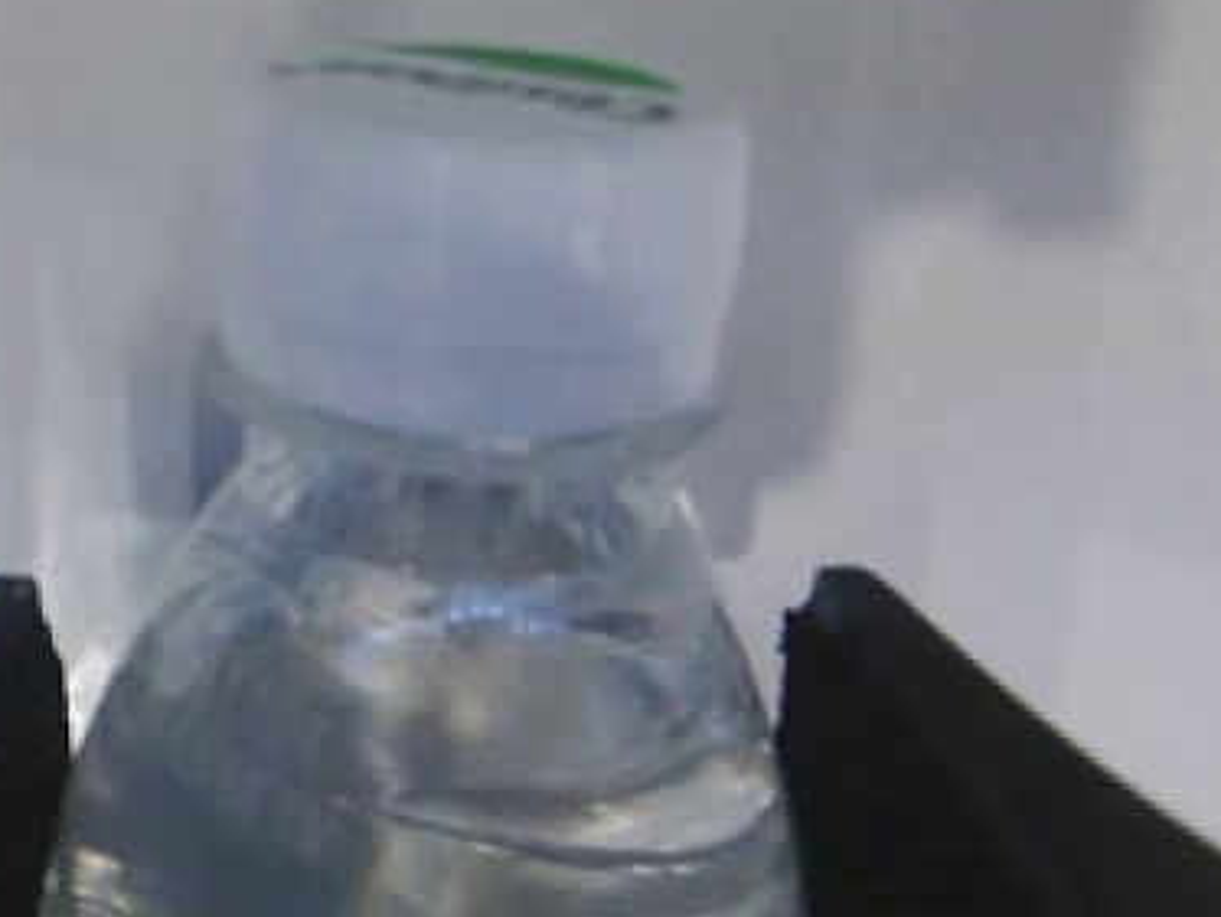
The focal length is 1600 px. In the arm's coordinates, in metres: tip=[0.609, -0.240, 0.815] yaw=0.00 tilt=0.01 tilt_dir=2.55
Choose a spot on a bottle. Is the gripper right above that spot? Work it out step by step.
Bottle: at (429, 850)
Where the gripper would land: (415, 622)
Error right in the image ≈ 0.001 m
Error up in the image ≈ 0.003 m
Image right, in the arm's axes = (cos(yaw), sin(yaw)) = (cos(0.00), sin(0.00)) = (1.000, 0.000)
Image up, in the arm's axes = (-sin(yaw), cos(yaw)) = (0.000, 1.000)
Move = error right × image right + error up × image up = 0.001 × (1.000, 0.000) + 0.003 × (0.000, 1.000) = (0.001, 0.003) m
Target = tip + move = (0.609, -0.240) + (0.001, 0.003) = (0.610, -0.237) m
Length of the move = √(0.001² + 0.003²) = 0.003 m
Lined up (within 0.02 m)? 0.003 < 0.02, so yes
